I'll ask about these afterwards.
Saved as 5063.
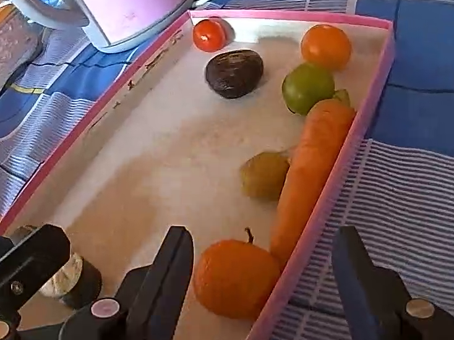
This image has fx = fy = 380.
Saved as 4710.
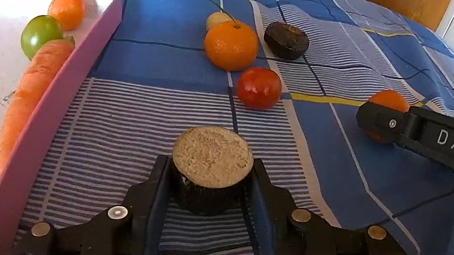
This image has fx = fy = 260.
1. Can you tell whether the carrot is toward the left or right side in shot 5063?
Right
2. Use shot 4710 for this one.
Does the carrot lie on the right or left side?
Left
